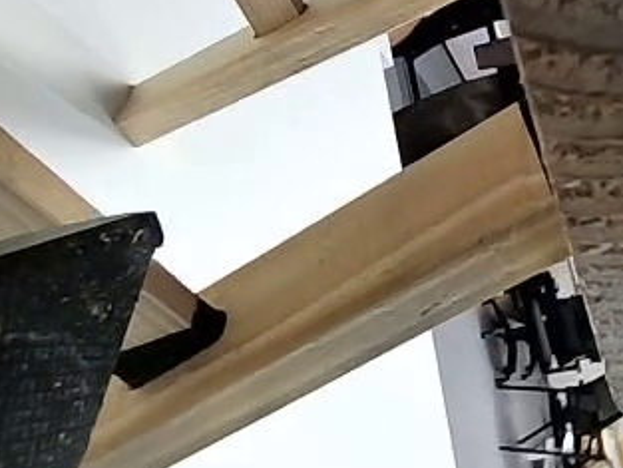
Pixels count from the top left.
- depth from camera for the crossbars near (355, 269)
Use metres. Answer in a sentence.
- The distance between the lens and the crossbars near (355, 269) is 0.126 metres.
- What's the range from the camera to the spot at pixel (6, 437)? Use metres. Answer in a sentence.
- The z-distance from the camera to the spot at pixel (6, 437) is 0.073 metres.
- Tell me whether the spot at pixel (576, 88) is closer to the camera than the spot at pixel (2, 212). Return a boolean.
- True
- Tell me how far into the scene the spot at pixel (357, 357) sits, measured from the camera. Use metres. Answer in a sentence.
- In camera coordinates, the spot at pixel (357, 357) has a depth of 0.128 metres.
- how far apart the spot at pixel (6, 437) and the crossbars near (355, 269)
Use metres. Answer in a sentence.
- A straight line from the spot at pixel (6, 437) to the crossbars near (355, 269) would be 0.068 metres long.
